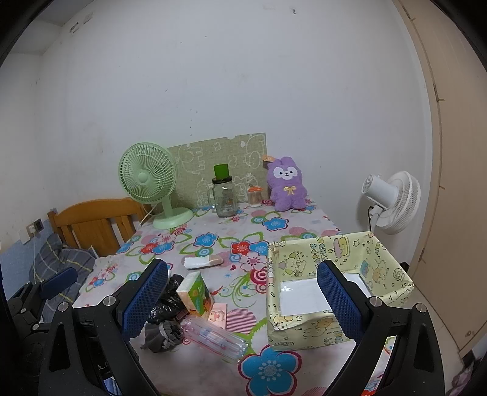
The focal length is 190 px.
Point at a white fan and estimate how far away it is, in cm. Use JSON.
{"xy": [392, 201], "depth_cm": 59.9}
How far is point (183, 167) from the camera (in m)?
0.77
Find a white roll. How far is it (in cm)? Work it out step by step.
Pixel: (199, 262)
Opposite edges: (183, 264), (223, 261)
Size in pixels = sqrt((223 - 183)^2 + (264 - 261)^2) = 40 px
Real size ≈ 9.6 cm
Distance from the camera = focal length * real size / size in pixels = 190 * 9.6 / 40 = 45.6 cm
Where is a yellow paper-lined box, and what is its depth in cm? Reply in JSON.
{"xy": [304, 295], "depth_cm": 29.4}
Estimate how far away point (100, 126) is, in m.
0.68
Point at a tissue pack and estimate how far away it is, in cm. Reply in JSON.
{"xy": [196, 292], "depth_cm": 26.6}
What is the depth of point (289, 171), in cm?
68.5
